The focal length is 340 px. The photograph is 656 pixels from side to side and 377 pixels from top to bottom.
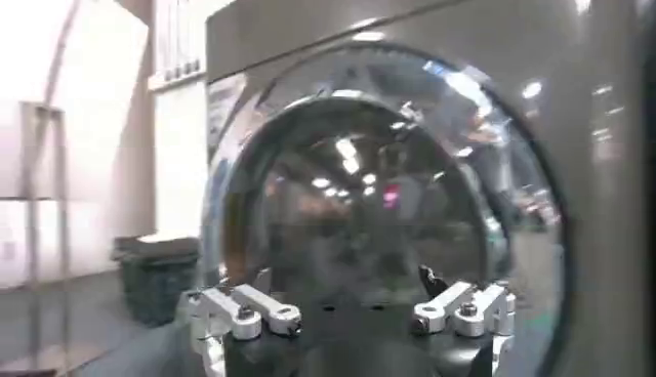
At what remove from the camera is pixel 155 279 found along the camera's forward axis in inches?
80.08

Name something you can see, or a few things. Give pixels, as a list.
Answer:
- door (378, 205)
